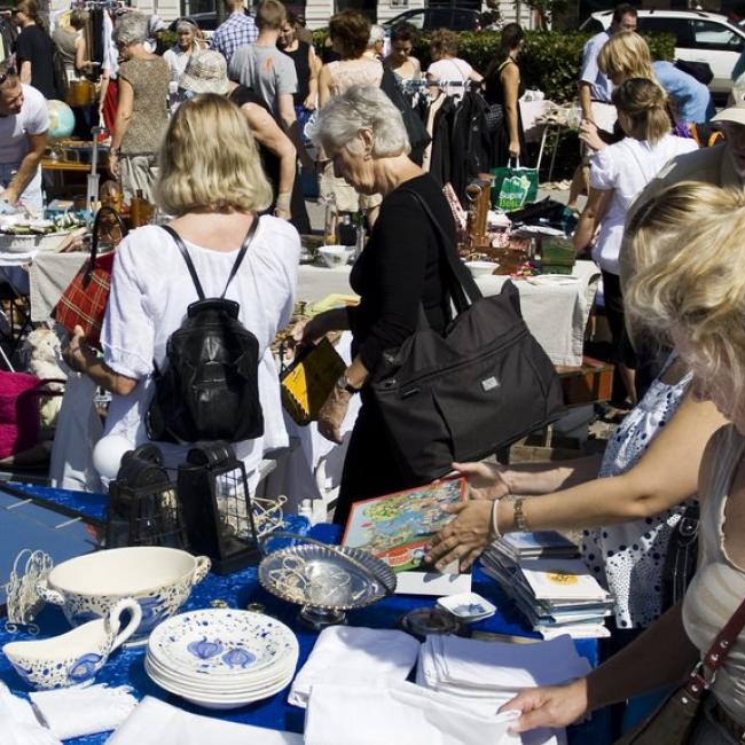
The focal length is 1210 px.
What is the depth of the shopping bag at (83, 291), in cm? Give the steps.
Edge pixels: (113, 251), (90, 340)
Physical span ≈ 26.3 cm
Span in pixels = √((113 − 90)² + (340 − 251)²) = 92 px
Depth = focal length × physical span / span in pixels = 1210 × 26.3 / 92 = 345.9 cm
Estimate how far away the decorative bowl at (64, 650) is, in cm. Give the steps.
Edge pixels: (10, 665), (143, 615)
Physical span ≈ 23.9 cm
Span in pixels = √((143 − 10)² + (665 − 615)²) = 142 px
Depth = focal length × physical span / span in pixels = 1210 × 23.9 / 142 = 203.7 cm
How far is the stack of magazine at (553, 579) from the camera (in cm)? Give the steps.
Edge pixels: (512, 533), (600, 638)
Physical span ≈ 25.6 cm
Span in pixels = √((600 − 512)² + (638 − 533)²) = 137 px
Depth = focal length × physical span / span in pixels = 1210 × 25.6 / 137 = 226.1 cm
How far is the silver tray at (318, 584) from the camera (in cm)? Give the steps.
Edge pixels: (259, 583), (397, 583)
Physical span ≈ 26.5 cm
Span in pixels = 397 − 259 = 138 px
Depth = focal length × physical span / span in pixels = 1210 × 26.5 / 138 = 232.4 cm
